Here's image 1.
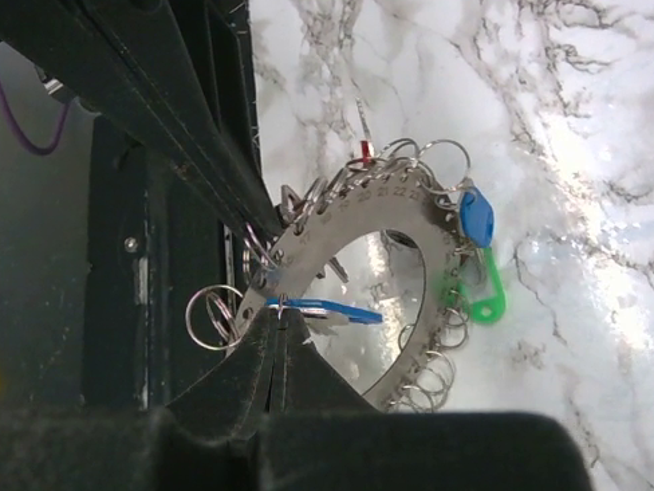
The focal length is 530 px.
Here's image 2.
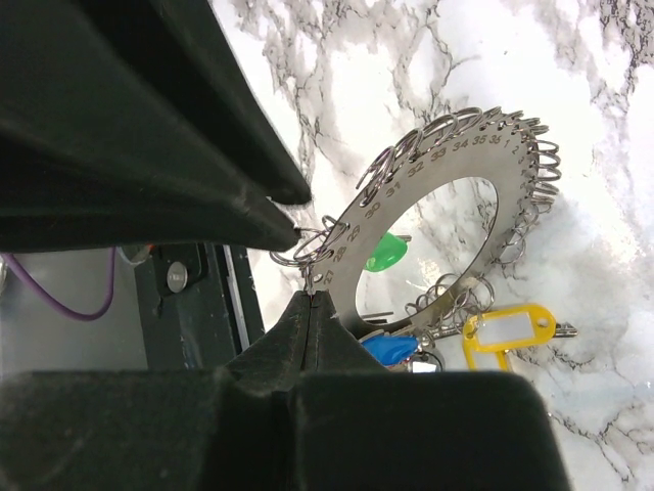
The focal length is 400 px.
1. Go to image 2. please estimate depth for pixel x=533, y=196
224 mm or so.
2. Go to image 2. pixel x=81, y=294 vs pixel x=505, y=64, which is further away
Pixel x=81, y=294, it's more distant.
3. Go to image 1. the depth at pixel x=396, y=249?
310 mm, roughly.
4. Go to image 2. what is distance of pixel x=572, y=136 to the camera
222 mm or so.
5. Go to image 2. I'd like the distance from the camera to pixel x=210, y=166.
I'd say 82 mm.
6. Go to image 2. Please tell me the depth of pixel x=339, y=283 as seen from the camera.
160 mm from the camera.
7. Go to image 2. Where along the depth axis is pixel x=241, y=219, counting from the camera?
About 96 mm.
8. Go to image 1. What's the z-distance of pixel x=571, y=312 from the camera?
I'd say 263 mm.
